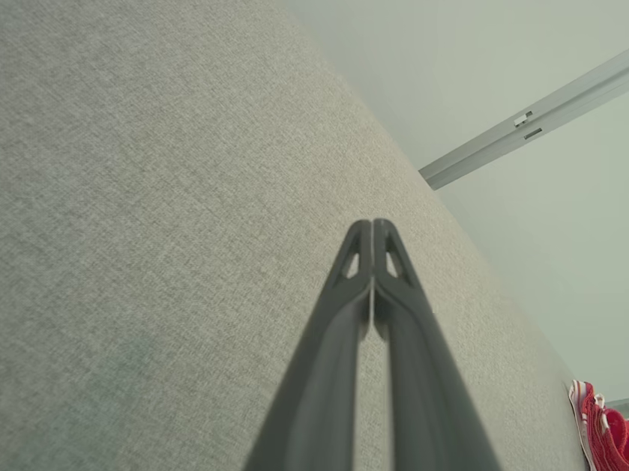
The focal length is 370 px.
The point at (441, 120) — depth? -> 66.1 cm or so.
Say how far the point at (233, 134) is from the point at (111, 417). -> I get 14.8 cm.
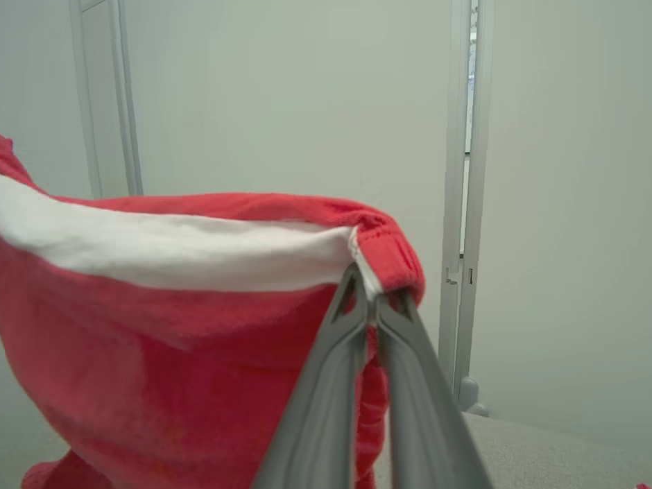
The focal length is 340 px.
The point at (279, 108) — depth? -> 75.0 cm or so.
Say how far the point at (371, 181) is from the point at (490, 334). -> I get 38.2 cm.
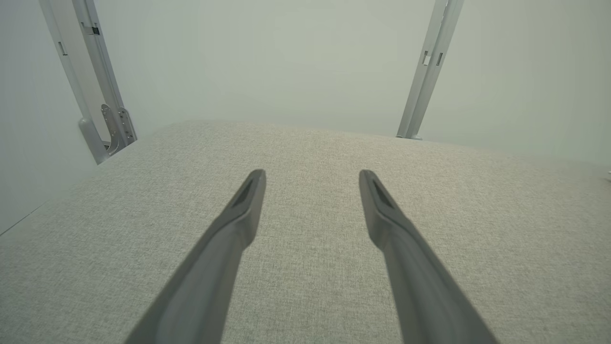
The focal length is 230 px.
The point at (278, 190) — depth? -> 27.2 cm or so.
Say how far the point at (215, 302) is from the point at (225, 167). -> I get 25.5 cm.
